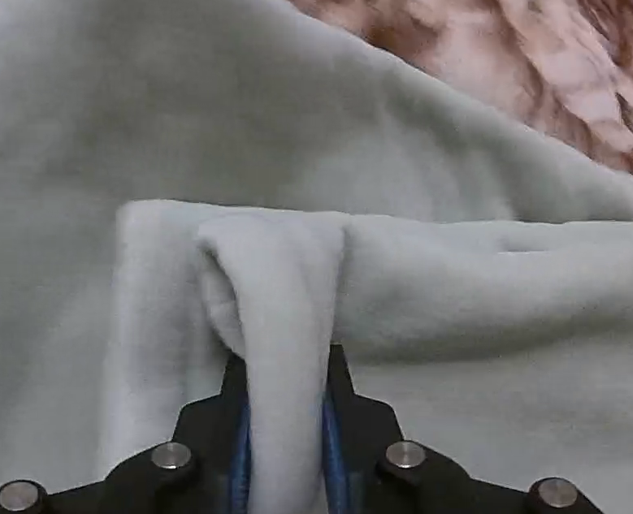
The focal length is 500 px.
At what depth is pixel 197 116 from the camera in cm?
11.9

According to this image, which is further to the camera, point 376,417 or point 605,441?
point 605,441

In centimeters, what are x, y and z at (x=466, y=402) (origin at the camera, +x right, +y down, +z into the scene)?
(4.2, 4.1, 12.8)

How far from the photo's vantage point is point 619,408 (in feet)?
0.448

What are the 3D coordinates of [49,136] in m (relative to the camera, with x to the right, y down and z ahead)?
(-0.065, -0.029, 0.104)

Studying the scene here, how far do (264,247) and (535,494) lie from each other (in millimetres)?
73

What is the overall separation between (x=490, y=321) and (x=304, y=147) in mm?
68

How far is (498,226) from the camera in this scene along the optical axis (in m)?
0.138

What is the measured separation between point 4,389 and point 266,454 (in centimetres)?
7.0

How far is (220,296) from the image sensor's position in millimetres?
108

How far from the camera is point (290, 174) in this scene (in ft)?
0.429

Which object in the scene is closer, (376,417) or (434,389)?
(376,417)

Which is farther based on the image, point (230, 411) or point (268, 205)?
point (268, 205)

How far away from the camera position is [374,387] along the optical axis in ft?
0.405

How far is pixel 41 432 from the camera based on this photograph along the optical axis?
10.5 centimetres

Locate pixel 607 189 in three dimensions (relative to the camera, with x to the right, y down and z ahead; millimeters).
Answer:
(104, -22, 152)

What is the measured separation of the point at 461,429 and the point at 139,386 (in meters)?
0.086

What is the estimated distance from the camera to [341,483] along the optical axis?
76mm

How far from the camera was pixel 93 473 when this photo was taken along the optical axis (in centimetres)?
10.7

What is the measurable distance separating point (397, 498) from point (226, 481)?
0.092 ft

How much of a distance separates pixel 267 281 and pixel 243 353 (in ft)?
0.056
